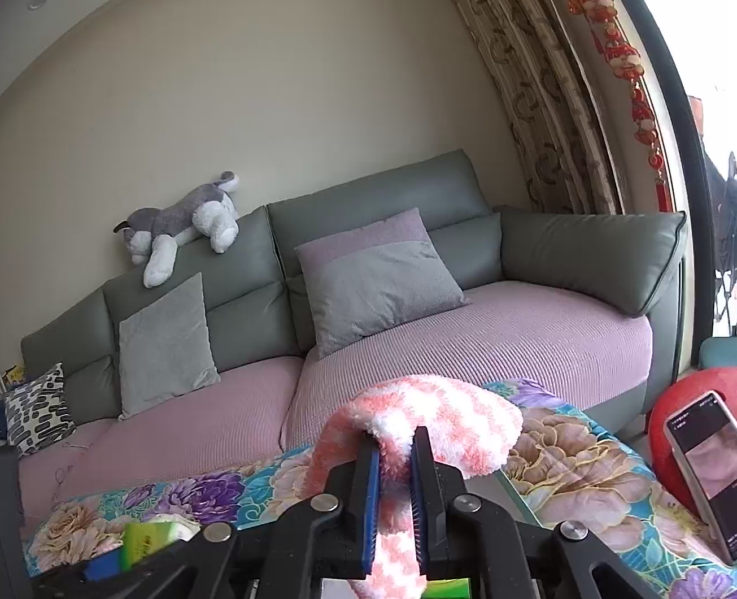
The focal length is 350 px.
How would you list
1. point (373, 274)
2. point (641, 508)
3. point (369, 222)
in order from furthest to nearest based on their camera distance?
point (369, 222) → point (373, 274) → point (641, 508)

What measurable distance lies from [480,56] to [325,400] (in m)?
1.73

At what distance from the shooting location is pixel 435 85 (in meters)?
1.38

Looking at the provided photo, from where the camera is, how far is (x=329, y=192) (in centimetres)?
122.8

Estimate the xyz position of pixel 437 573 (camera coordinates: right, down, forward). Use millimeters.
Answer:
(14, 59, 57)

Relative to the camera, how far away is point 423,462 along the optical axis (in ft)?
0.29

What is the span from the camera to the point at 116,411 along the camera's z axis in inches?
41.67

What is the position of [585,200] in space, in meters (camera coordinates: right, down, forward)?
(0.720, -0.359, 0.982)

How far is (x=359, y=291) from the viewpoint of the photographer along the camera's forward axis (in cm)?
90.7

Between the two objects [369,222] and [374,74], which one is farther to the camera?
[374,74]

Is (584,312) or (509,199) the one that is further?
(509,199)

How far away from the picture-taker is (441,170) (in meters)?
1.23

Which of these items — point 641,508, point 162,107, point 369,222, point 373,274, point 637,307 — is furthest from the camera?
point 162,107

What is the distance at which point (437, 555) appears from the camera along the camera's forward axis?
58 mm

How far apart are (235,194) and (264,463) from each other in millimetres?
1172

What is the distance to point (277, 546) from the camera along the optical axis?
5.7 centimetres

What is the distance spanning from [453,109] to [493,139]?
0.24 metres

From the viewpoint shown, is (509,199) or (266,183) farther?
(509,199)

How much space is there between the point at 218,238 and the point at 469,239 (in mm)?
848

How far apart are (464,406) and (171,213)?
1.40 m

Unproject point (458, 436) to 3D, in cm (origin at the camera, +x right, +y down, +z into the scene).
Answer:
(3.2, 4.8, 11.4)

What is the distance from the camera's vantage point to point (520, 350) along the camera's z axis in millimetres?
591

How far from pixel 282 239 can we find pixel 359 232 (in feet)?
1.06
